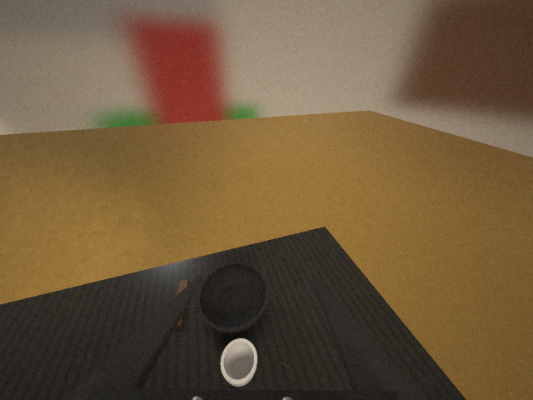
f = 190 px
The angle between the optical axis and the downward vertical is 54°.
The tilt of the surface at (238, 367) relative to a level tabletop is 0°.
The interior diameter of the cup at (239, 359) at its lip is 41 millimetres.
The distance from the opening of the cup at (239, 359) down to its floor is 39 millimetres.
